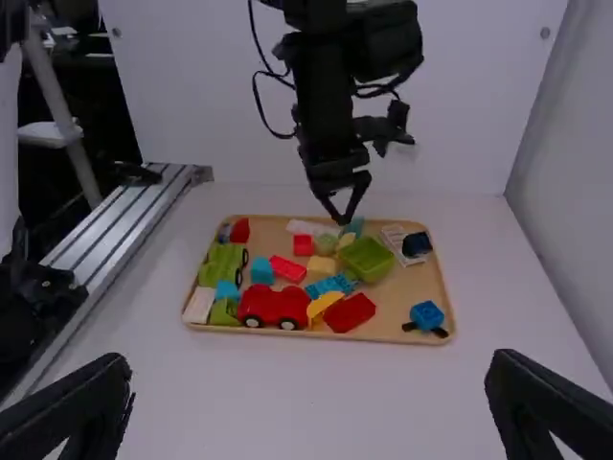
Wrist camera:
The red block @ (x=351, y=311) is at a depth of 50.7 centimetres.
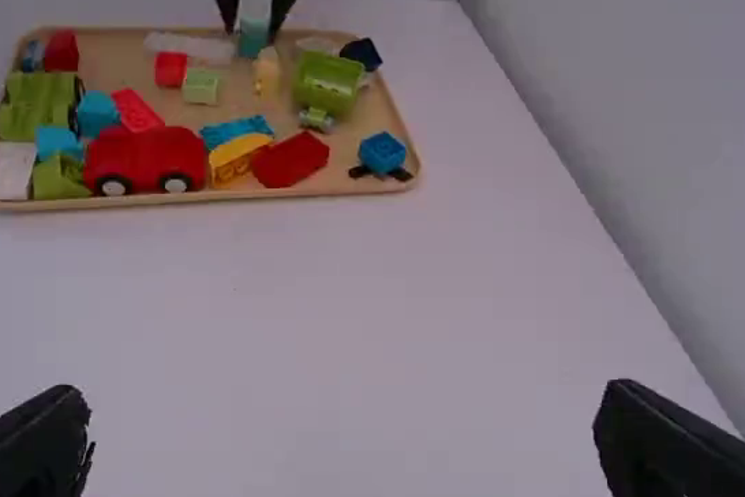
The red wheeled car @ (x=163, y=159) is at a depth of 43.5 centimetres.
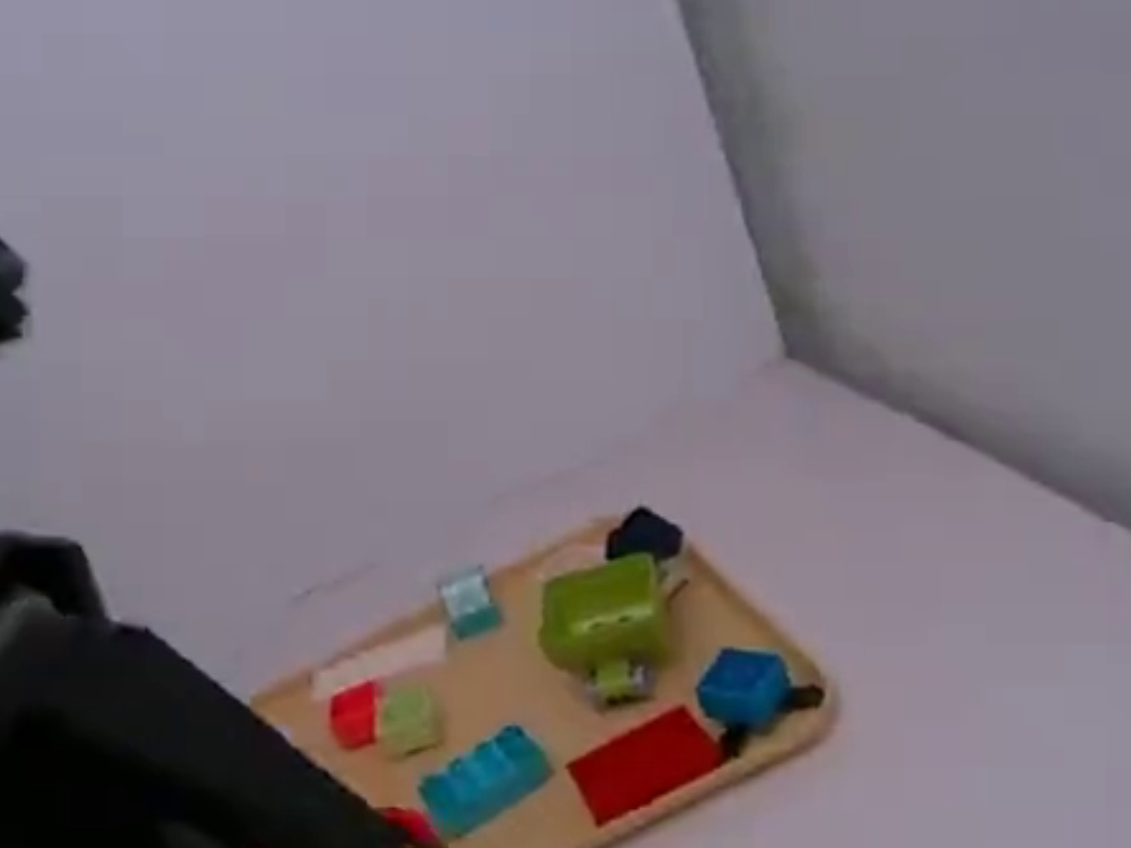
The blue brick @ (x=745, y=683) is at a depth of 46.3 centimetres.
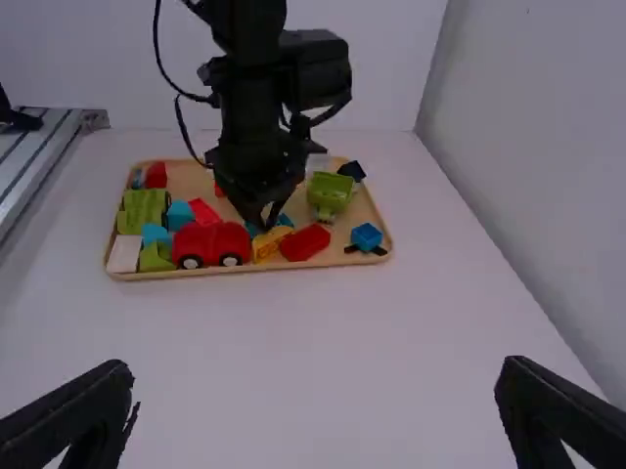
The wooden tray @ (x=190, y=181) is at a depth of 62.1 centimetres.
